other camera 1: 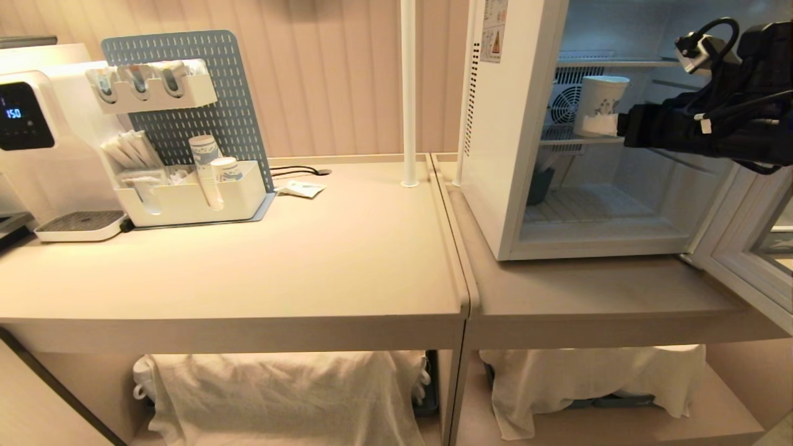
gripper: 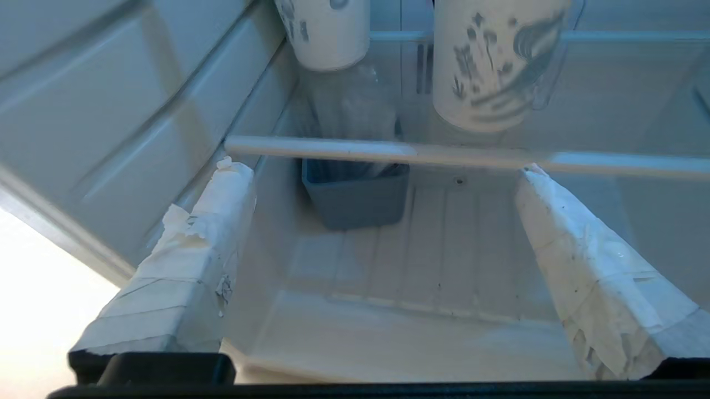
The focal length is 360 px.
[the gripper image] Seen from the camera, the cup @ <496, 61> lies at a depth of 160 millimeters.
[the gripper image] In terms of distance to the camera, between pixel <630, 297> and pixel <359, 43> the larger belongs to pixel <359, 43>.
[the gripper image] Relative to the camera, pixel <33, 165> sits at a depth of 124 millimeters.
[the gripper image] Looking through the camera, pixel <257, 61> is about 232 millimeters away.
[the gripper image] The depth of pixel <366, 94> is 258 millimeters.
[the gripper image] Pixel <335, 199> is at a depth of 302 millimeters.
